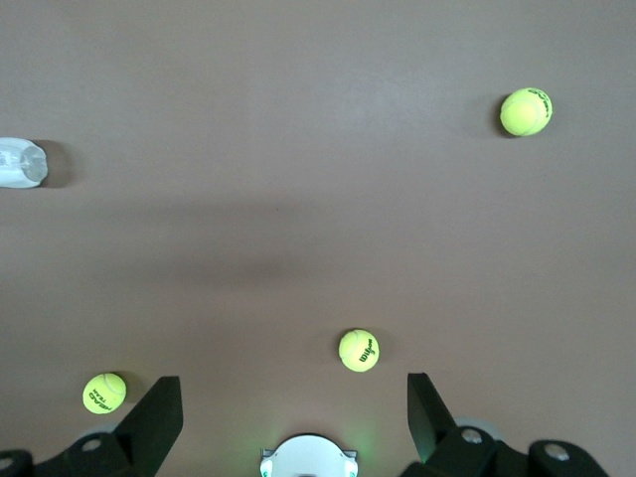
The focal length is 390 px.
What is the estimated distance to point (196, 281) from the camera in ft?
2.193

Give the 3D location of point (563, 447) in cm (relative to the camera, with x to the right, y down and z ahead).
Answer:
(6.0, 5.2, 9.5)

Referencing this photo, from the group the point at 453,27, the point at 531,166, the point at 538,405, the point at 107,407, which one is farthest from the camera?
the point at 538,405

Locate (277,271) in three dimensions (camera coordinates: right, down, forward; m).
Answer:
(-0.073, 0.054, 0.661)

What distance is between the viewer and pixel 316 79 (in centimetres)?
58.3

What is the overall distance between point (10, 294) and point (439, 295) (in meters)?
0.760

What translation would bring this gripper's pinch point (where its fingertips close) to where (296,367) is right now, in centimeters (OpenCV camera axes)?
(-3.3, 17.4, 54.3)

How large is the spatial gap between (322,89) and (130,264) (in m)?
0.436

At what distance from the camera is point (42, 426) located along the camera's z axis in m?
0.749

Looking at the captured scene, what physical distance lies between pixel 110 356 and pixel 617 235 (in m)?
0.914

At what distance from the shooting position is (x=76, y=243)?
655 millimetres

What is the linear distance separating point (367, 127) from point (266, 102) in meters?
0.160

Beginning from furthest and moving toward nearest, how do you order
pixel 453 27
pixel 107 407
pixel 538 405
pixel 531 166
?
pixel 538 405 → pixel 107 407 → pixel 531 166 → pixel 453 27

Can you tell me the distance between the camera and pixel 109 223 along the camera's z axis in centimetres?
64.5

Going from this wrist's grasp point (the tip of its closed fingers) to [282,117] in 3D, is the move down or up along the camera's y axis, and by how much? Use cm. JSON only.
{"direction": "up", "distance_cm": 25.0}

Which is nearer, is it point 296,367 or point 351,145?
point 351,145

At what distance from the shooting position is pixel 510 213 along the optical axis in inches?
24.73

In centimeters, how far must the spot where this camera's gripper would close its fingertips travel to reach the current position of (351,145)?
49.3

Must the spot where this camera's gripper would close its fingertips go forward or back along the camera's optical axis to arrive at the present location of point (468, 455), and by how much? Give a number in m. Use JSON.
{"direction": "back", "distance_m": 0.067}

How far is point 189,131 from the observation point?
1.987 ft

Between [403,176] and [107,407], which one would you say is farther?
[107,407]

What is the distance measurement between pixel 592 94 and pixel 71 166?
830 millimetres

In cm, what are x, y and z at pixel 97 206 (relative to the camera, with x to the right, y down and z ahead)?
(-37.2, -5.7, 63.8)

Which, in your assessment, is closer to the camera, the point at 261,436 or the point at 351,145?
the point at 351,145

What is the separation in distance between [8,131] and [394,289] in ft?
2.233

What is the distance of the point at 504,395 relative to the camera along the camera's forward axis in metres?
0.713

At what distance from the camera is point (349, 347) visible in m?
0.642
